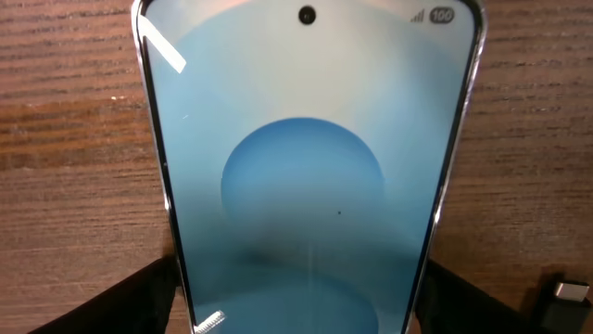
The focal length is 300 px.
The left/right displacement of the phone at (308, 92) relative to the tool tip is 0.3 cm to the right.
Seen from the wrist camera, the phone sits off the gripper axis vertically, at 5.8 cm up.
The z-distance from the camera to the phone is 6.6 cm.
